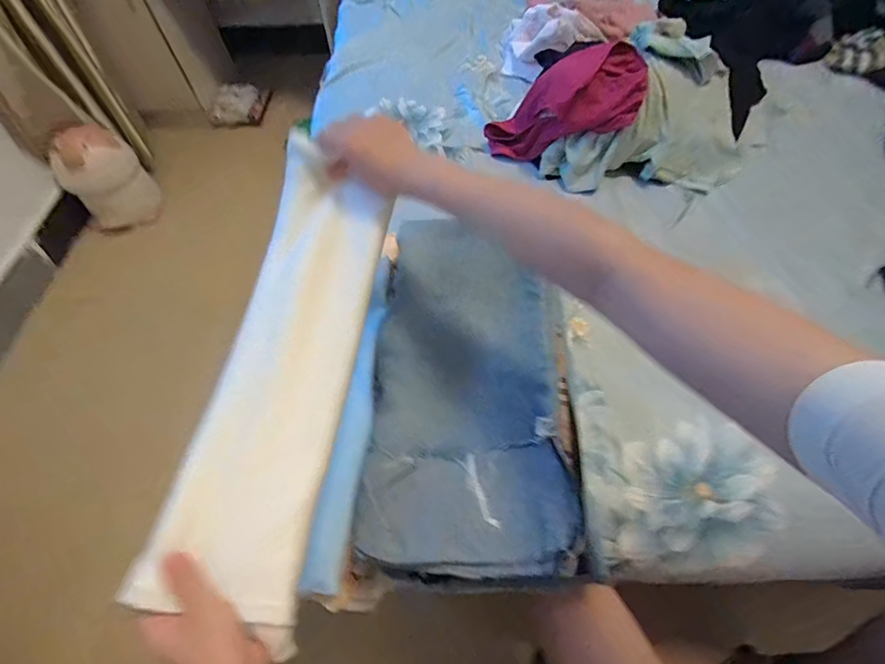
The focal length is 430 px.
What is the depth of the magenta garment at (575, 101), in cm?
84.1
